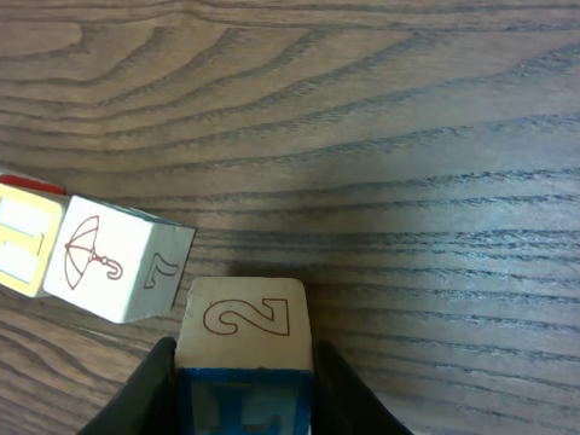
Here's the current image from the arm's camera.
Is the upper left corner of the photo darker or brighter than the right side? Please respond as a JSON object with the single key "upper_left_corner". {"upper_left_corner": "darker"}
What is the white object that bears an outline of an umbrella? A toy block
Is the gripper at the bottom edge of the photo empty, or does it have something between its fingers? The gripper has something between its fingers.
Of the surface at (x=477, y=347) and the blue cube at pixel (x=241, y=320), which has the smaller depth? The blue cube at pixel (x=241, y=320).
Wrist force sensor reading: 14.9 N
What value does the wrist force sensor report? The wrist force sensor reports 14.9 N.
